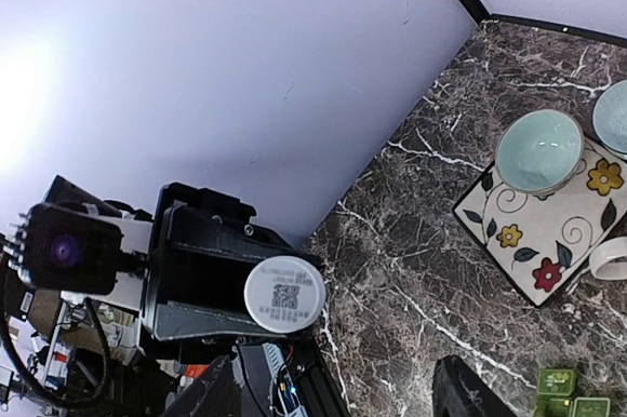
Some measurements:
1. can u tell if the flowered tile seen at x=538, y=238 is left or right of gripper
right
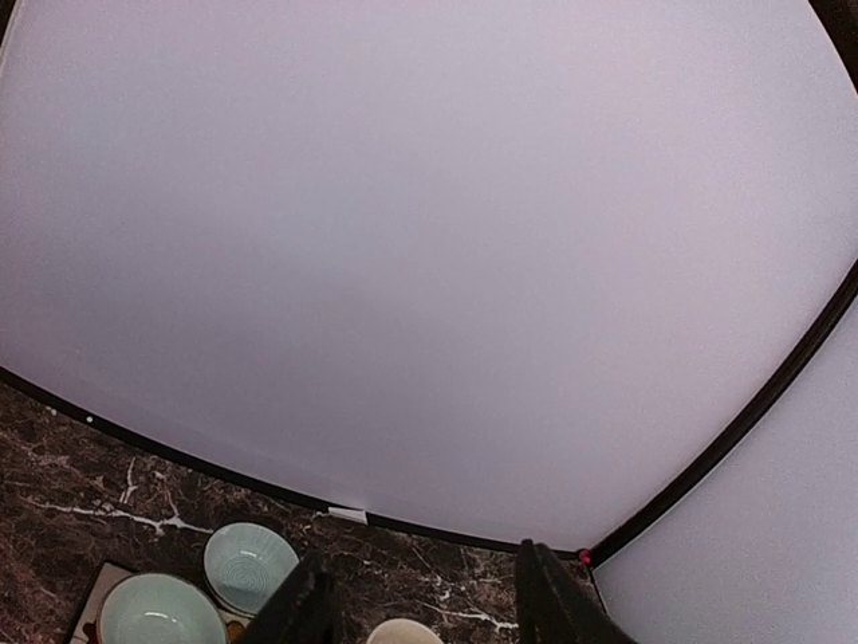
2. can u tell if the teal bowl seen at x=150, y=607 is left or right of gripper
left
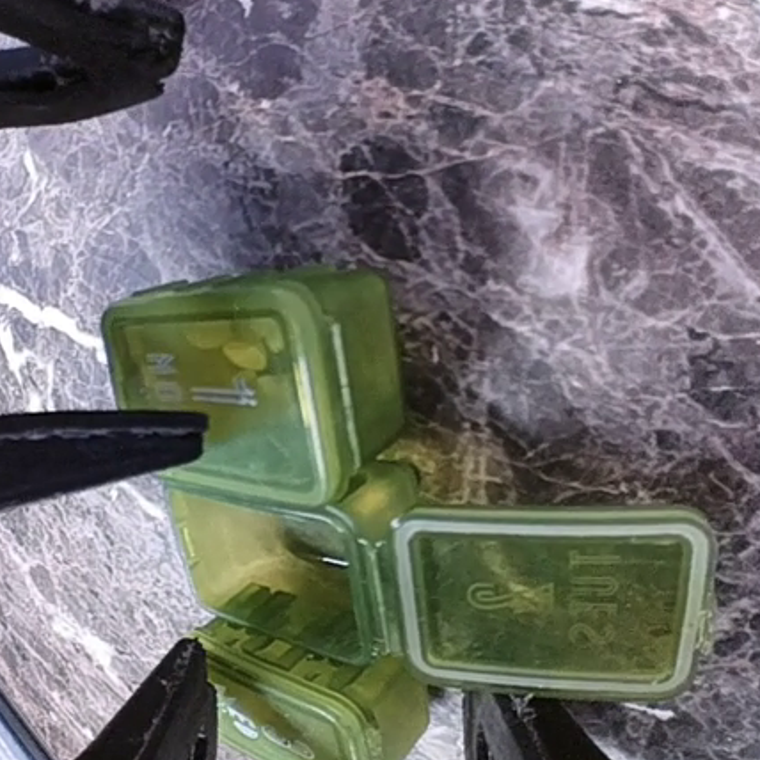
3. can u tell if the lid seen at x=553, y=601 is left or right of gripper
right
